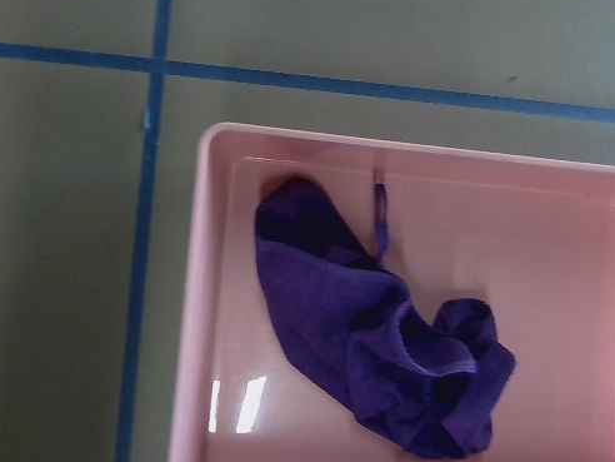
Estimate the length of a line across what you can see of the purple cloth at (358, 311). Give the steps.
True size ≈ 20.4 cm
Edge pixels: (255, 226), (491, 420)
Size in the image = sqrt((491 - 255)^2 + (420 - 226)^2) = 306 px
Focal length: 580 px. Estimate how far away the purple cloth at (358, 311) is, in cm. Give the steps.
Distance = focal length * true size / size in the image = 580 * 20.4 / 306 = 38.7 cm
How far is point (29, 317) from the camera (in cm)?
39.5
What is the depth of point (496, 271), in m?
0.43
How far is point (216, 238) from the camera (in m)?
0.38
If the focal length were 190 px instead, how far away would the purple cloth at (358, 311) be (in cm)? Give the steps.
Distance = focal length * true size / size in the image = 190 * 20.4 / 306 = 12.7 cm
